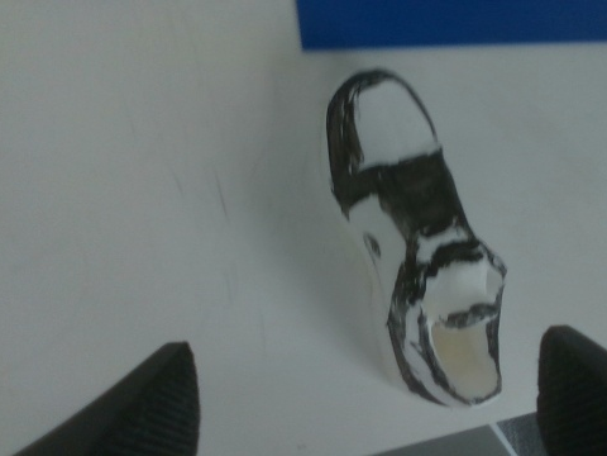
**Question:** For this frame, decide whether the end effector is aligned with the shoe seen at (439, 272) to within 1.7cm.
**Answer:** No

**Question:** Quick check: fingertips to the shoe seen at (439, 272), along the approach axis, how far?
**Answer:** About 0.106m

